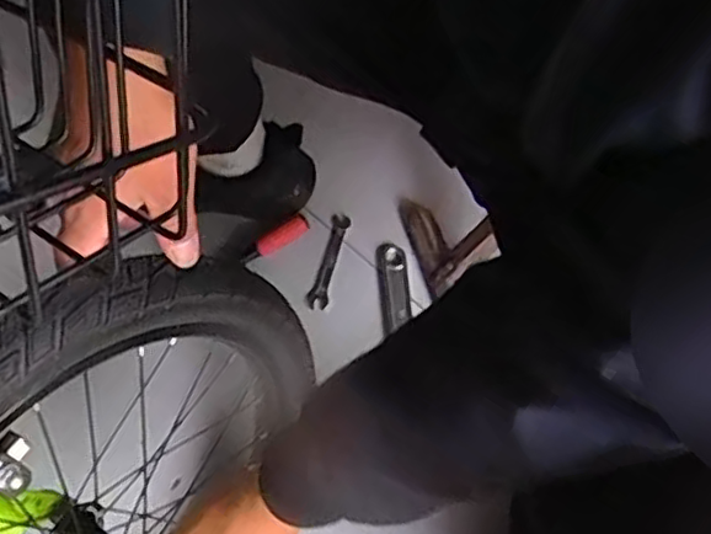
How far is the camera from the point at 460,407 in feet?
1.134

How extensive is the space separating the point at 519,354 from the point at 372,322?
1.678 ft

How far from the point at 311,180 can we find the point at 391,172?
0.096 metres

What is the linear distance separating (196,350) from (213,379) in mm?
45

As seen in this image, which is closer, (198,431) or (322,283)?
(198,431)

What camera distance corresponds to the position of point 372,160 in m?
0.894

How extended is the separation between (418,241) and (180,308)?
43.4cm

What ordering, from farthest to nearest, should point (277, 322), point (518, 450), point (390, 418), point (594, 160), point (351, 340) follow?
1. point (351, 340)
2. point (277, 322)
3. point (390, 418)
4. point (518, 450)
5. point (594, 160)

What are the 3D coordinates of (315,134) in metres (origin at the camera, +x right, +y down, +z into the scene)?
(-0.048, -0.160, 0.899)

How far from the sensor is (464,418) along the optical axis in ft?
1.121

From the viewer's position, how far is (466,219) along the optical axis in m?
0.844

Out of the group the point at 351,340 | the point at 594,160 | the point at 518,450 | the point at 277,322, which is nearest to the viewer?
the point at 594,160

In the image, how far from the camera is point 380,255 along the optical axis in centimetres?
86.7

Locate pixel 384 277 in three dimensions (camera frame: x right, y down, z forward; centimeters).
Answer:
(3.3, 1.2, 86.1)

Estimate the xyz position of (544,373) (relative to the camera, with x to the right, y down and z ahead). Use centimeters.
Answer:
(8.1, 4.5, 31.8)

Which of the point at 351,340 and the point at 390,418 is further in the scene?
the point at 351,340

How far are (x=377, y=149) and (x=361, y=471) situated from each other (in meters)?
0.573

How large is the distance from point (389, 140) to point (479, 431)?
60.4 cm

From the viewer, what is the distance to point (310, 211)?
87.9cm

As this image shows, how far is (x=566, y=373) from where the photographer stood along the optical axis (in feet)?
1.014

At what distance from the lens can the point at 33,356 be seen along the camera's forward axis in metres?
0.395

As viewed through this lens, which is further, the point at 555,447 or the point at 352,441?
the point at 352,441

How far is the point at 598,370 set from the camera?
0.979ft
